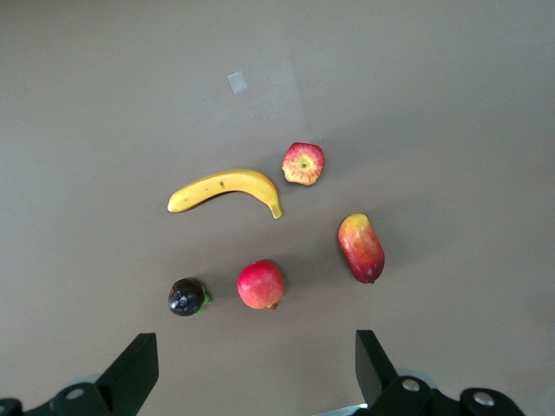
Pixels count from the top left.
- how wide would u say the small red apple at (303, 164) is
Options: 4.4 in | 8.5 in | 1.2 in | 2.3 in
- 2.3 in
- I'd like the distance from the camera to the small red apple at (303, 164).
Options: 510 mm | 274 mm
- 510 mm
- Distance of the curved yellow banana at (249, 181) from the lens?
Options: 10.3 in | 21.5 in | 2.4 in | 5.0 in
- 21.5 in
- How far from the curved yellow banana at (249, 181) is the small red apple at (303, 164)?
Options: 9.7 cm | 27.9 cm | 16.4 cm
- 9.7 cm
